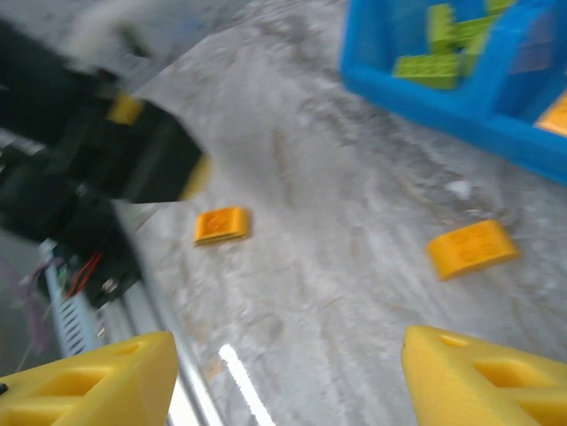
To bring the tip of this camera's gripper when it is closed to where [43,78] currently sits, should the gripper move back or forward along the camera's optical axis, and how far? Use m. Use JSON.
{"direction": "forward", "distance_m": 0.090}

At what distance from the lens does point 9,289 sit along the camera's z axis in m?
0.467

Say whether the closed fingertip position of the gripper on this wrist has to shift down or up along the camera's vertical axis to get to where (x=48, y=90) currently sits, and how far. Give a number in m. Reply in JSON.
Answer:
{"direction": "up", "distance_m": 0.102}

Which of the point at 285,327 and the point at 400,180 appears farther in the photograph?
the point at 400,180

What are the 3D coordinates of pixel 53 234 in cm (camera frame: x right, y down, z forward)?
(-25.6, 2.4, 37.9)

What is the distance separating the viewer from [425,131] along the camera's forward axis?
1.178ft

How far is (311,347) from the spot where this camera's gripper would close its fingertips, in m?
0.215

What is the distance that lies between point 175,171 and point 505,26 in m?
0.253

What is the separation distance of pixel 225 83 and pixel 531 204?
0.426m

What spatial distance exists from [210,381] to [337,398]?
0.377ft

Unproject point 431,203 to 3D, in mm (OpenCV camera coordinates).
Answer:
(136, -9, 319)

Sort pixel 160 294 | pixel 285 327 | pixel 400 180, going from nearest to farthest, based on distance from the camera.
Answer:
pixel 285 327 < pixel 400 180 < pixel 160 294

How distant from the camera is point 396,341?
0.272m

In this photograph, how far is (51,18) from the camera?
53.0 cm

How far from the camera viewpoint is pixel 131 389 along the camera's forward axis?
0.069 metres

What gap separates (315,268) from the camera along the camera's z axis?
0.327 meters

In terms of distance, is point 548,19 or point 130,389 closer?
point 130,389

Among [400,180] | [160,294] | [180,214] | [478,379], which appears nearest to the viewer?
[478,379]

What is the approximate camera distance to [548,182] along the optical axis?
291 millimetres

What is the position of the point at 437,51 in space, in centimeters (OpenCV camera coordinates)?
(16.9, -17.9, 37.9)

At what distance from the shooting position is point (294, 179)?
38.8 centimetres

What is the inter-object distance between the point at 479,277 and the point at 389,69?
25.5 cm

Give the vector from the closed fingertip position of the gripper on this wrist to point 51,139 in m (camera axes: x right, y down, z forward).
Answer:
(-0.137, -0.078, 0.106)

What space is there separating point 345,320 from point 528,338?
0.131 metres

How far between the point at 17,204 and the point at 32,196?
0.047ft

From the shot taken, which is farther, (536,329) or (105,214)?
(105,214)

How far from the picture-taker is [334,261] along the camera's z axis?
0.324 metres
